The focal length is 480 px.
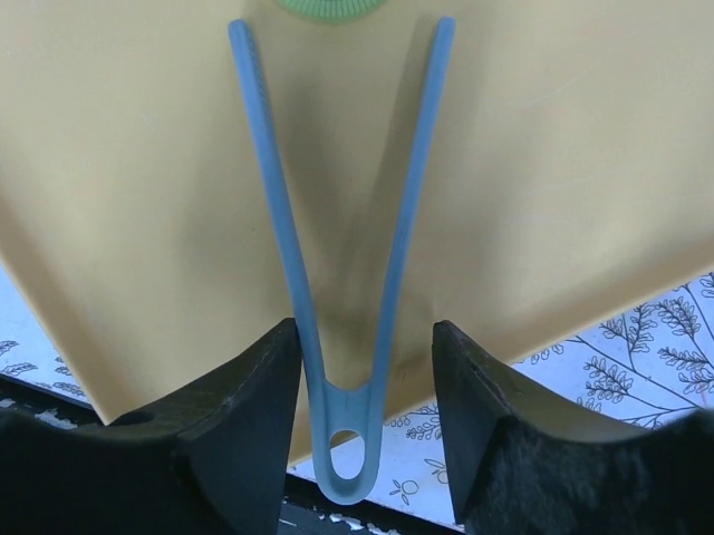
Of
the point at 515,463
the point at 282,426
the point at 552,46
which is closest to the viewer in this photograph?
the point at 515,463

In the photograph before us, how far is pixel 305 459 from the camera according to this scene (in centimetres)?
15.9

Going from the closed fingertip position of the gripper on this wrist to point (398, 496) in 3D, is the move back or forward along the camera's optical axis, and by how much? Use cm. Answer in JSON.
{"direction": "forward", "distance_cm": 2.1}

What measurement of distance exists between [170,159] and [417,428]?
11.8 cm

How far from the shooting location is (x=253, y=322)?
0.155 metres

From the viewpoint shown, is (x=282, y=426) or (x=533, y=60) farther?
(x=533, y=60)

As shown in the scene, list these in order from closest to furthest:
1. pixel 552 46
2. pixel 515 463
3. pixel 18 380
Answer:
pixel 515 463
pixel 552 46
pixel 18 380

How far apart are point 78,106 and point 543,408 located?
14.9 centimetres

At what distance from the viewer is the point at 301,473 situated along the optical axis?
16.9 centimetres

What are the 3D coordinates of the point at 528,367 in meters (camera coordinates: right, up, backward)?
(0.058, -0.034, -0.161)

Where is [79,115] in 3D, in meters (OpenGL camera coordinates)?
(-0.082, 0.045, -0.145)

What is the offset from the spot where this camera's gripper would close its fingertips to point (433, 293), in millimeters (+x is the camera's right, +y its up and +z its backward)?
(21, 12, -4)

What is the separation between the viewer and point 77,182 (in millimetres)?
148

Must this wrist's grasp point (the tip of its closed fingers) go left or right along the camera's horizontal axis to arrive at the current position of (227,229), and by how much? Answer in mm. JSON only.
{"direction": "left", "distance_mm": 43}

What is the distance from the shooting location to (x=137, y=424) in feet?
0.232

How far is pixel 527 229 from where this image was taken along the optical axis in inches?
5.86

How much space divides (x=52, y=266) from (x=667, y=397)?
20.7 centimetres

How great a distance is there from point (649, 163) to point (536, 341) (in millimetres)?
65

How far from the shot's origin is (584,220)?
14.8 cm

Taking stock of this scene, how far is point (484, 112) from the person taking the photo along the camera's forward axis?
0.143 m

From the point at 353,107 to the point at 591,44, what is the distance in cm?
7.2

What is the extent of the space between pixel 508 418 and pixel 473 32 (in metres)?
0.113

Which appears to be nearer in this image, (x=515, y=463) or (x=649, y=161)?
(x=515, y=463)

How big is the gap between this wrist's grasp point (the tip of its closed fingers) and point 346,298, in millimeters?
13

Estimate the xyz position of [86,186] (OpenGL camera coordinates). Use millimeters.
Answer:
(-82, 25, -149)

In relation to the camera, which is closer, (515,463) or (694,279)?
(515,463)

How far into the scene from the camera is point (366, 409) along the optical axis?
15.7 cm
